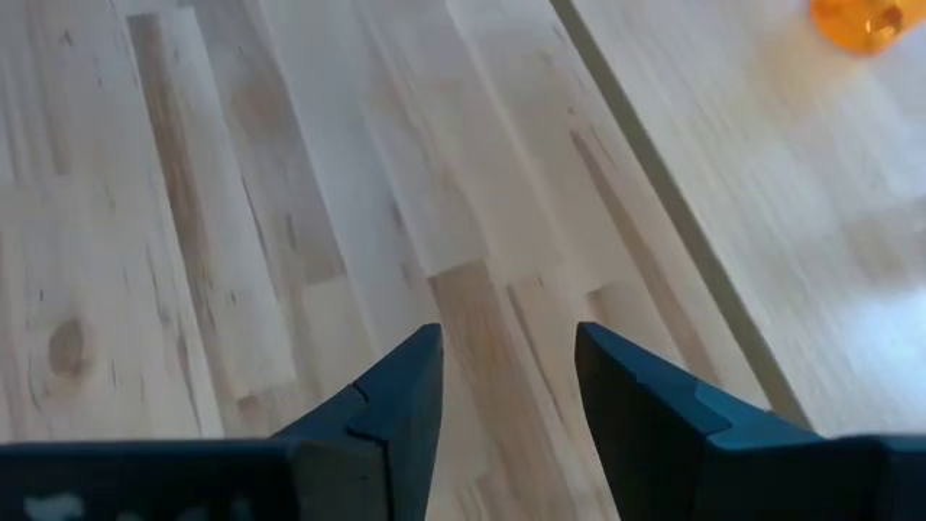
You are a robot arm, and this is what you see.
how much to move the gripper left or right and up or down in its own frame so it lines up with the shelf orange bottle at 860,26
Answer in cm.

Right: 15cm, then up: 8cm

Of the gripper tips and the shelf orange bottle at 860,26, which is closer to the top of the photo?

The shelf orange bottle at 860,26

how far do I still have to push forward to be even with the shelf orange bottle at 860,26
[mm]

122mm

